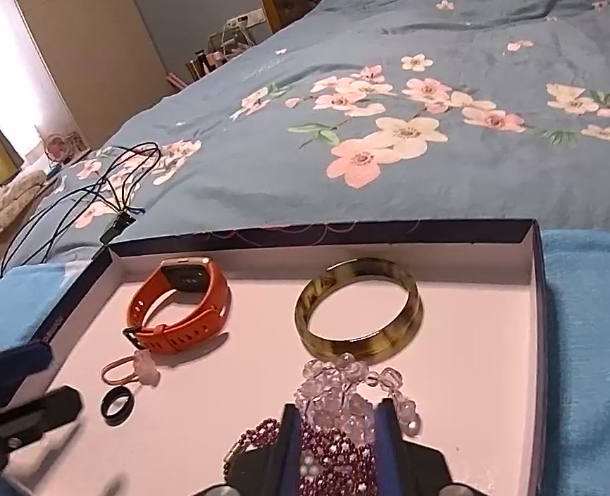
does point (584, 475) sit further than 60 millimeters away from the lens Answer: Yep.
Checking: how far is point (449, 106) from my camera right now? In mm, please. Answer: Roughly 550 millimeters.
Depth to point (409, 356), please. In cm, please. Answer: Roughly 17.9 centimeters.
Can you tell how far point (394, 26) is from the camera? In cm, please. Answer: Roughly 106.9 centimeters.
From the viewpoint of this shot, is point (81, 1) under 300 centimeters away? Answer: Yep.
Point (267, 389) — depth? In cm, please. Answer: Roughly 19.1 centimeters.
